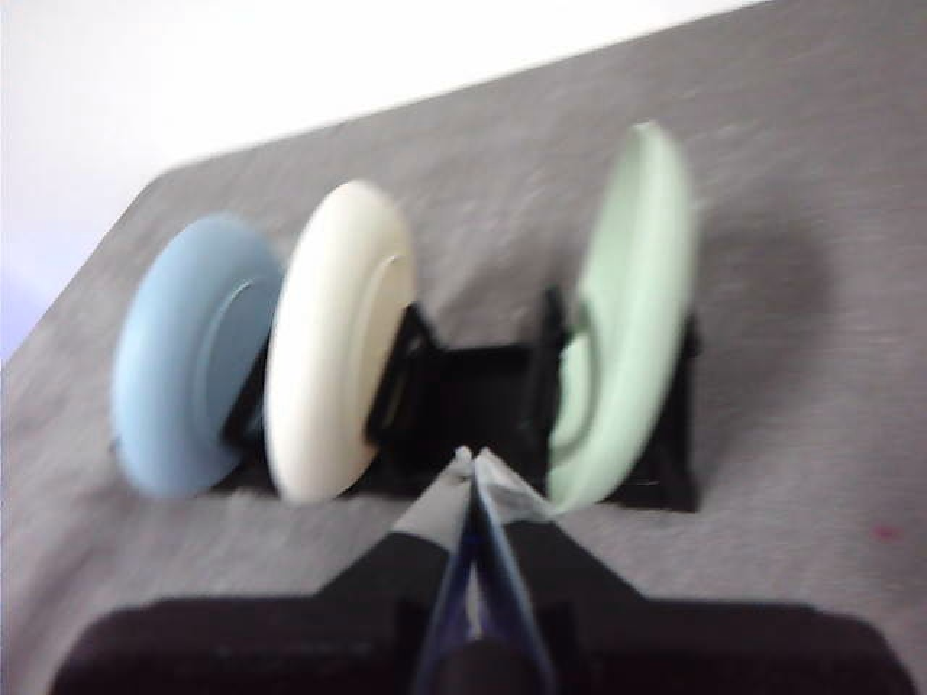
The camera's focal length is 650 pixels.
[request] Is the end effector's horizontal position to the right of the blue plate at pixel x=187, y=348? Reply YES or NO.
[reply] YES
[request] Say the robot moves its gripper 130 millimetres forward in the direction it's pointing. Would the fingertips end up past where they'd be level with the cream-white plate at pixel x=335, y=335? Reply YES or NO.
[reply] NO
[request] Taking the rack at pixel x=484, y=390 as the fixed target, in which direction, right or left, must the blue plate at pixel x=187, y=348 travel within the frame?
[reply] right
[request] What's the sideways direction that gets the gripper clear of the cream-white plate at pixel x=335, y=335?
[reply] right
[request] Suppose the gripper extends 120 millimetres forward. Do the fingertips end up beyond the point level with the blue plate at pixel x=187, y=348? Reply YES or NO.
[reply] NO
